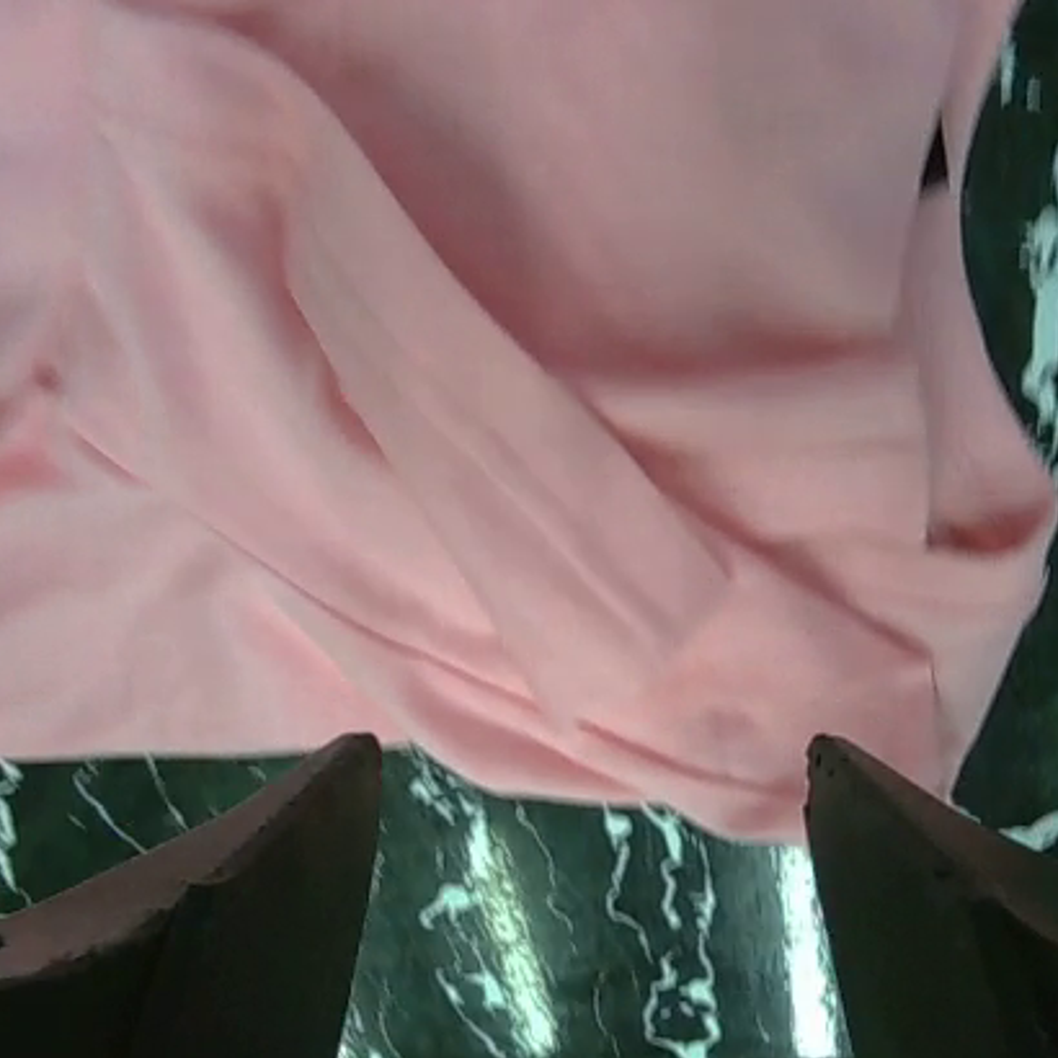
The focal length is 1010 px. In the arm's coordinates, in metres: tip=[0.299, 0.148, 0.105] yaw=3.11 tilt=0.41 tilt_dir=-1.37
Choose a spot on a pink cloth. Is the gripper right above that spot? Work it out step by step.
Pink cloth: at (481, 380)
Spot straight below the gripper: (623, 567)
Offset right in the image ≈ -0.027 m
Offset up in the image ≈ 0.040 m
Image right, in the arm's axes = (cos(yaw), sin(yaw)) = (cos(3.11), sin(3.11)) = (-1.000, 0.032)
Image up, in the arm's axes = (-sin(yaw), cos(yaw)) = (-0.032, -1.000)
Move = offset right * image right + offset up * image up = -0.027 * (-1.000, 0.032) + 0.040 * (-0.032, -1.000) = (0.026, -0.041) m
New position = tip + move = (0.299, 0.148) + (0.026, -0.041) = (0.325, 0.107) m
Length of the move = sqrt(0.026^2 + (-0.041)^2) = 0.049 m
Lined up (within 0.02 m)? 0.049 >= 0.02, so no
